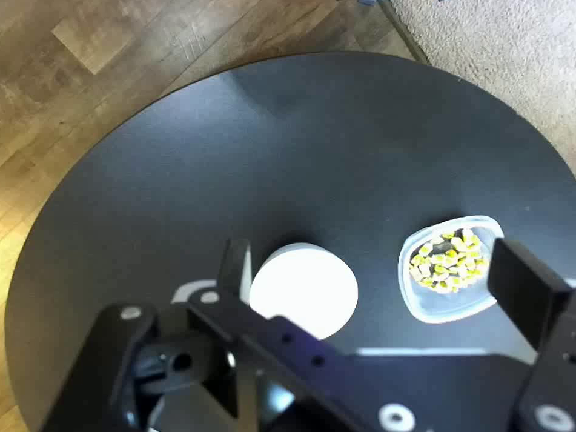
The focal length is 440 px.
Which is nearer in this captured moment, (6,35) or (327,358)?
(327,358)

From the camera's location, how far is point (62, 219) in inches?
26.57

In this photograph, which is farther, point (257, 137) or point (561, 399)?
point (257, 137)

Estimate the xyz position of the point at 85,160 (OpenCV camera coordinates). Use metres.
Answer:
(-0.296, -0.081, 0.651)

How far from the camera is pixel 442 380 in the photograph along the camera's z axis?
3.53 inches

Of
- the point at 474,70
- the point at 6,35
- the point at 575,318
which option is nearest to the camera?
the point at 575,318

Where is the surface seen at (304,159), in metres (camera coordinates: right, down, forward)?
(0.025, -0.088, 0.686)

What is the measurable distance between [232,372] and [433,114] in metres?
0.66

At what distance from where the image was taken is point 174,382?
117 mm

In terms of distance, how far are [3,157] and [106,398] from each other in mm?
1719

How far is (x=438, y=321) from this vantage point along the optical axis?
759 mm

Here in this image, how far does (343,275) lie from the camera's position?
26.31 inches

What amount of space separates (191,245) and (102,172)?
6.77 inches

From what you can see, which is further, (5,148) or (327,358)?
(5,148)

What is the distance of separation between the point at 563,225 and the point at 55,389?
93.2 centimetres

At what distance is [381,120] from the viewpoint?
2.223 ft

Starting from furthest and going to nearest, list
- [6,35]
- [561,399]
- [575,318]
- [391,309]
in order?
1. [6,35]
2. [391,309]
3. [575,318]
4. [561,399]

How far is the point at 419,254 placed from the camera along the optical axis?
753 millimetres

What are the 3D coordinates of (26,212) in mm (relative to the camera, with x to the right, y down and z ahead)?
(-930, -13, 1583)

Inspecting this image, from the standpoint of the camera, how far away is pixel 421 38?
1500mm

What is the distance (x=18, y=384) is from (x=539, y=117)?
1.77 meters

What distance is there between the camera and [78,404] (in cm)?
8.1

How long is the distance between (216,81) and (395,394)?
2.010ft
